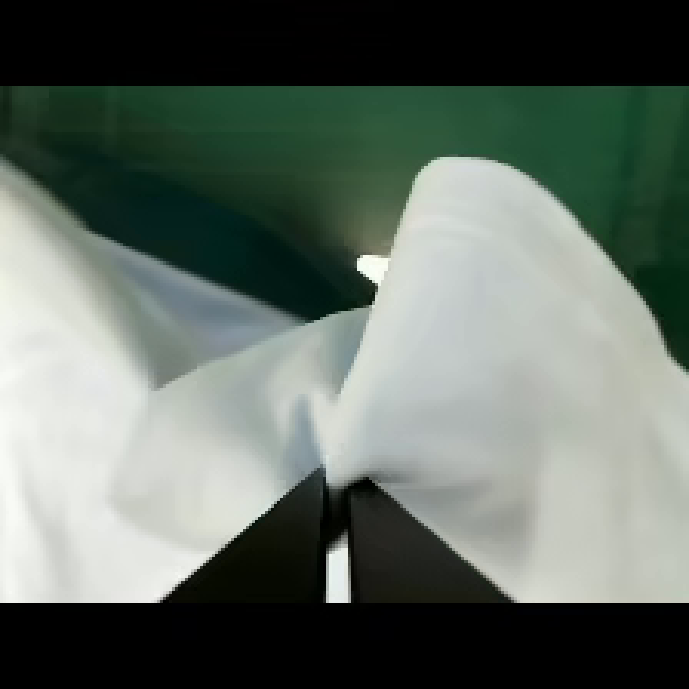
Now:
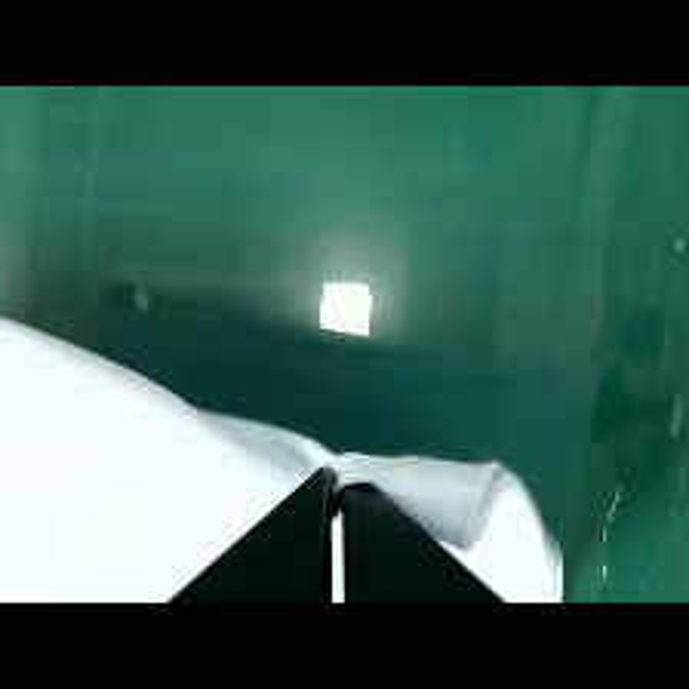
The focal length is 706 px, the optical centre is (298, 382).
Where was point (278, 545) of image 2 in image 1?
on the gripper
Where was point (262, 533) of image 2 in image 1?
on the gripper
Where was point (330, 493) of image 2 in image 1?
on the gripper
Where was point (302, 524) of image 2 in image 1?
on the gripper
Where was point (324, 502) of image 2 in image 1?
on the gripper
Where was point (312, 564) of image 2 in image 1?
on the gripper
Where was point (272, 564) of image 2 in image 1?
on the gripper
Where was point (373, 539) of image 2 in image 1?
on the gripper
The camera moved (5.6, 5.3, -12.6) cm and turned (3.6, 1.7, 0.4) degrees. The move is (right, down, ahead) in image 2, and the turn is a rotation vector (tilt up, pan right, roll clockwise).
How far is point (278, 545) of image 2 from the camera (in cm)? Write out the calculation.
In image 1: it moves with the camera, so can't triangulate
Estimated depth ~ 12.2 cm
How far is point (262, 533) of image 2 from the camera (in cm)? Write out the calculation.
In image 1: it moves with the camera, so can't triangulate
Estimated depth ~ 12.7 cm
